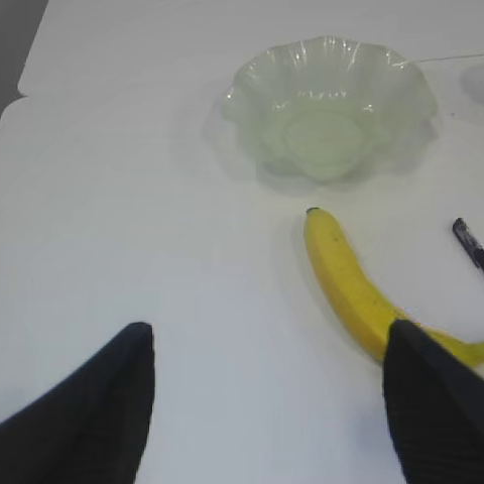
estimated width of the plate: 206 mm
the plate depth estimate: 551 mm
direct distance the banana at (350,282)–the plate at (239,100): 258 mm
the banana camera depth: 397 mm
